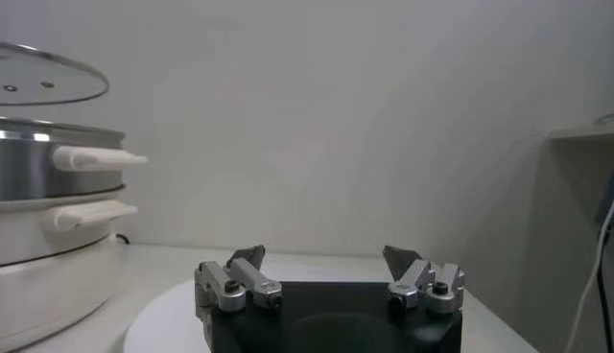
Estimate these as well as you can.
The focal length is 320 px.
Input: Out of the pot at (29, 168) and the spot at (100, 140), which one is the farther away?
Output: It's the spot at (100, 140).
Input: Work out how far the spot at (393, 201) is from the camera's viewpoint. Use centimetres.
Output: It's roughly 67.0 cm from the lens.
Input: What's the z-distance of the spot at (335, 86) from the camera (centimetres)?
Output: It's 65.1 cm away.
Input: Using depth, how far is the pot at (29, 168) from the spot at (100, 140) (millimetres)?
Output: roughly 78 mm
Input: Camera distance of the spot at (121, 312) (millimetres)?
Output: Roughly 382 mm from the viewpoint.
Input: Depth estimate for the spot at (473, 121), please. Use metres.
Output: It's 0.662 m away.
